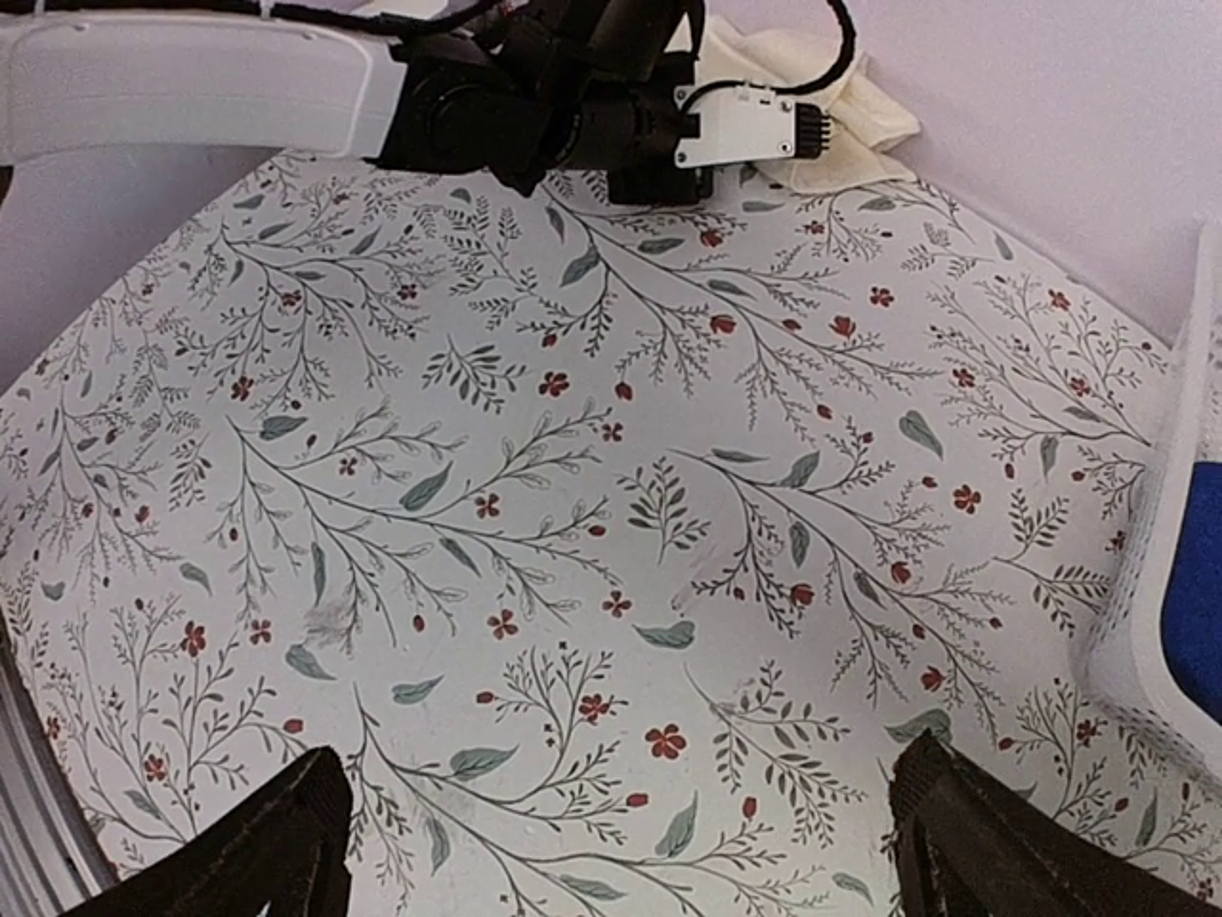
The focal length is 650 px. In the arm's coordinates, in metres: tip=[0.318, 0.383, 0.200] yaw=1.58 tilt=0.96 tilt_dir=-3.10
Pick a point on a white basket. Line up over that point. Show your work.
White basket: pixel (1131, 658)
Where the gripper would land: (643, 790)
Offset right in the image ≈ 0.180 m
Offset up in the image ≈ 0.018 m
Image right, in the arm's axes = (cos(yaw), sin(yaw)) = (cos(1.58), sin(1.58)) = (-0.009, 1.000)
Image up, in the arm's axes = (-sin(yaw), cos(yaw)) = (-1.000, -0.009)
Move = offset right × image right + offset up × image up = 0.180 × (-0.009, 1.000) + 0.018 × (-1.000, -0.009) = (-0.020, 0.180) m
Target = tip + move = (0.318, 0.383) + (-0.020, 0.180) = (0.298, 0.563) m
Length of the move = √((-0.020)² + 0.180²) = 0.181 m
Lined up before moving (within 0.02 m)? 0.181 ≥ 0.02, so no
